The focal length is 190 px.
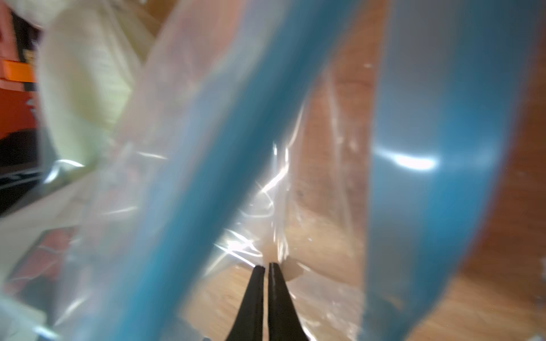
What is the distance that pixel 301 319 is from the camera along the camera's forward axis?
0.147 metres

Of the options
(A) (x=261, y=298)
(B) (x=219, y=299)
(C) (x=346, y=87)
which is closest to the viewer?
(A) (x=261, y=298)

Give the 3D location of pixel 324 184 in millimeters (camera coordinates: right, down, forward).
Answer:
(35, 10, 115)

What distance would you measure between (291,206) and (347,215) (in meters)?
0.036

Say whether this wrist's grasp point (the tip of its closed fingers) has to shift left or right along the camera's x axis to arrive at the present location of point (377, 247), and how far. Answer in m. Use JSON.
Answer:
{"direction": "right", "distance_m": 0.061}

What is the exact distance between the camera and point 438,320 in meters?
0.097

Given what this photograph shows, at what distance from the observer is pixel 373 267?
0.110 metres

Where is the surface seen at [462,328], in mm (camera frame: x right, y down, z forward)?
(94, 73, 92)

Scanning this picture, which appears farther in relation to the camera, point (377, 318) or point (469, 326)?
point (377, 318)

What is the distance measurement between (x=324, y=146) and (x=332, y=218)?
0.137ft

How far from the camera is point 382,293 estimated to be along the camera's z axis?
11.0 centimetres

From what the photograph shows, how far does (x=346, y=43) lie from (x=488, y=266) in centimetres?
11.3

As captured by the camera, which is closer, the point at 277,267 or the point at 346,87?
the point at 346,87

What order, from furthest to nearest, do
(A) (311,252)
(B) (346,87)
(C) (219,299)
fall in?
(C) (219,299), (A) (311,252), (B) (346,87)

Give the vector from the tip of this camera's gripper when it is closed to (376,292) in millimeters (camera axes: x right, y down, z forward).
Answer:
(63, 19, 17)

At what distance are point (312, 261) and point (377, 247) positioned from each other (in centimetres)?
4.4

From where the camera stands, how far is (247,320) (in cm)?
6.2

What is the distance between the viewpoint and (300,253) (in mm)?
135

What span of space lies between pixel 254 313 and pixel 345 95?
9.9 cm

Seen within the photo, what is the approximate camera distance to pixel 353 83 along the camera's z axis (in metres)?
0.096

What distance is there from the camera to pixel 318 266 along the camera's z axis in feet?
0.425

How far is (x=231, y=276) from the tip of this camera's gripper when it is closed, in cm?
10.5

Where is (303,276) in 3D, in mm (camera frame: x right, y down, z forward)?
(26, 74, 138)

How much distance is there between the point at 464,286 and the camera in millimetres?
89

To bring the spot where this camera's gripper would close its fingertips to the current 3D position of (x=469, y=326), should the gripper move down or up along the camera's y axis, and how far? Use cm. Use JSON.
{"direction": "down", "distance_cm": 2.0}

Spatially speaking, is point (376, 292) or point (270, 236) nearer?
point (376, 292)

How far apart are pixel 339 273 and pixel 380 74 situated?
10.9cm
